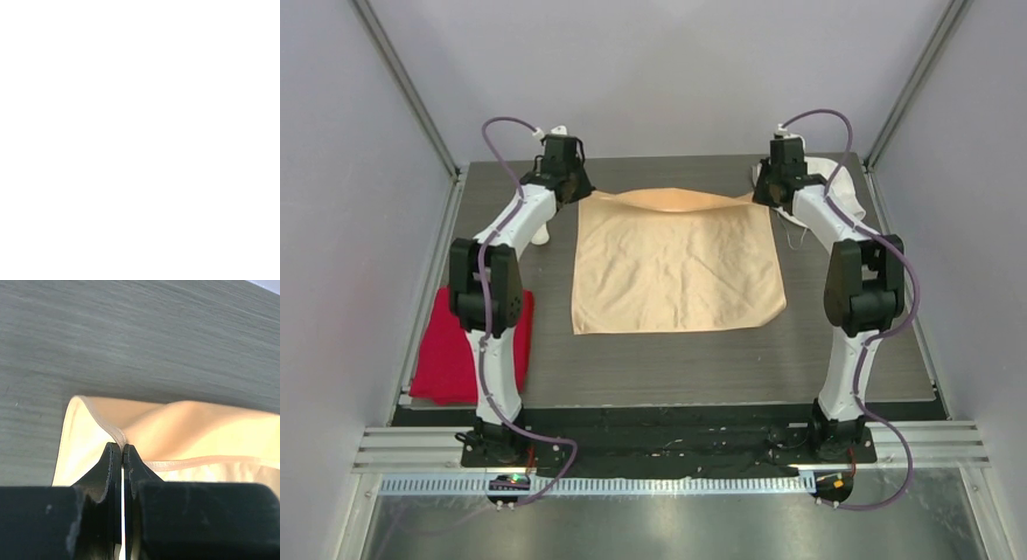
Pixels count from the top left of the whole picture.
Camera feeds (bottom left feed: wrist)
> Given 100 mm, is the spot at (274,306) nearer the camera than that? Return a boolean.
false
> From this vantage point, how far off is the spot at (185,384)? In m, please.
0.302 m
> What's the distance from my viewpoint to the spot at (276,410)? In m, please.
0.355 m
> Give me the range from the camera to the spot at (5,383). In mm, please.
231 mm
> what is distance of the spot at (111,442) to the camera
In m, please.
0.144 m
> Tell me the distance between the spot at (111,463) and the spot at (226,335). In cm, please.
28.5 cm
